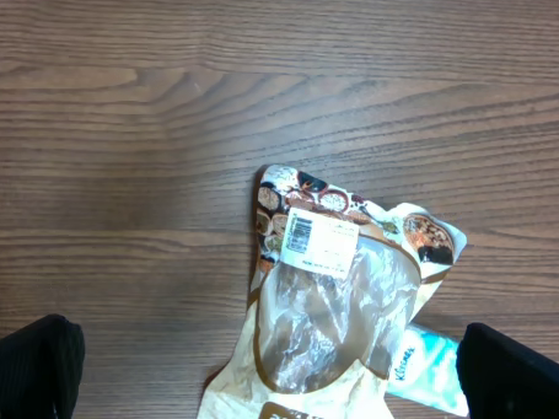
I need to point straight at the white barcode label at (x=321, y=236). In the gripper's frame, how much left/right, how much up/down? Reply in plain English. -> The in-plane displacement from the gripper axis to the white barcode label at (x=321, y=236) amounts to 3.6 cm right and 6.9 cm down.
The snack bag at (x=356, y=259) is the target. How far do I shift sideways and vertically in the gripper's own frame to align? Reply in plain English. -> The in-plane displacement from the gripper axis to the snack bag at (x=356, y=259) amounts to 6.1 cm right and 8.4 cm down.
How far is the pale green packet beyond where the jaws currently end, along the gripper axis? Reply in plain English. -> Moving straight along its axis, the tool tip reaches the level of the pale green packet after 14.2 cm.
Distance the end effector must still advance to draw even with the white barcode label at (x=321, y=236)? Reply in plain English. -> The gripper's remaining advance to be level with the white barcode label at (x=321, y=236) is 16.1 cm.
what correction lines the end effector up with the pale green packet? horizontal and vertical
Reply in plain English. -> Pointing the fingers straight at the pale green packet calls for a shift of 12.1 cm right and 18.6 cm down.
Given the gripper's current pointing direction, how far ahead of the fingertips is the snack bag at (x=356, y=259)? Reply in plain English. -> Ignoring sideways offset, the snack bag at (x=356, y=259) is ahead of the fingertips along the tool axis by 15.5 cm.
